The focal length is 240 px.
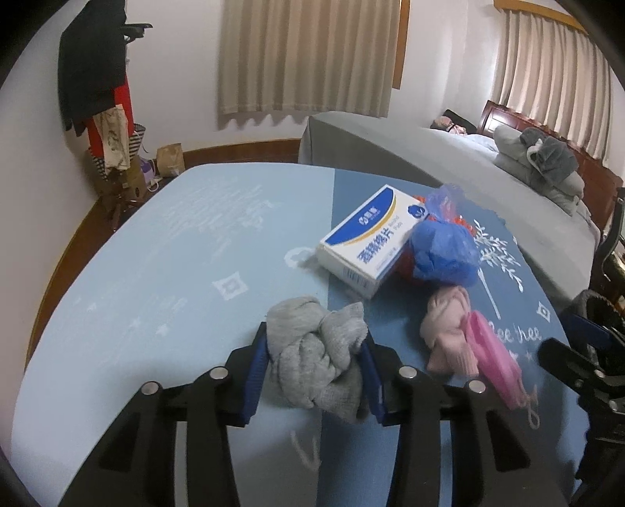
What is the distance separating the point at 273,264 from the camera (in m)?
0.210

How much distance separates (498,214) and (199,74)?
2.013 m

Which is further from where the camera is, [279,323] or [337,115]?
[337,115]

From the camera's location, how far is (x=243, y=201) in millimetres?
288

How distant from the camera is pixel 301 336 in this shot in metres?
0.103

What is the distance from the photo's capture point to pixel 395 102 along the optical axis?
194.0 centimetres

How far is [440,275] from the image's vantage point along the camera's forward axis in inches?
5.64

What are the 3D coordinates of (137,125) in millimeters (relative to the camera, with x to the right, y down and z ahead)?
(-1101, -883, 1004)

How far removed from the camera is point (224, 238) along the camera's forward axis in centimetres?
23.1

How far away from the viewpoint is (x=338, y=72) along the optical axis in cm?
150.7

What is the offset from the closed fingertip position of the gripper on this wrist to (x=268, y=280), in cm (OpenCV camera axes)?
(-3.6, -2.3, 6.5)

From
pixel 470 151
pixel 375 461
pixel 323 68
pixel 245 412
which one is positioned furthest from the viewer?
pixel 323 68

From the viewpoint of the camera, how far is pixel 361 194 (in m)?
0.326

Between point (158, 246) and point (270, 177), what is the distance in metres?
0.198

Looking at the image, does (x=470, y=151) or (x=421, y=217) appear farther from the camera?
(x=470, y=151)

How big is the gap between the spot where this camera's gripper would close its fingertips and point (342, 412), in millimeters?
51

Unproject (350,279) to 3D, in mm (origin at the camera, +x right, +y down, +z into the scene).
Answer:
(29, 10, 181)

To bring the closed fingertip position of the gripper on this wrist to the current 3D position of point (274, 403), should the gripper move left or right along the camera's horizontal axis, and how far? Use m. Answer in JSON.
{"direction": "left", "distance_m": 0.022}

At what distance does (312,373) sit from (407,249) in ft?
0.414

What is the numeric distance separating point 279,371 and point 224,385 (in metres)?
0.031

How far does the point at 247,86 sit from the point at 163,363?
1.919 meters

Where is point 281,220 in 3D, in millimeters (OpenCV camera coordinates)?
(-34, -51, 262)

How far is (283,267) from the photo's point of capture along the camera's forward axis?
208 mm

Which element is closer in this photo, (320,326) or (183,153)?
(320,326)

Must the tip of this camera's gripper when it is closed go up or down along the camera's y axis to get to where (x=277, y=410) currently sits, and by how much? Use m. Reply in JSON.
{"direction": "down", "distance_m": 0.049}

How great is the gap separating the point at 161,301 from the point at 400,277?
208 mm

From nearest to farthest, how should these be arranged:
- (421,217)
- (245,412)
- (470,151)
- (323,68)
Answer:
(245,412) < (421,217) < (470,151) < (323,68)
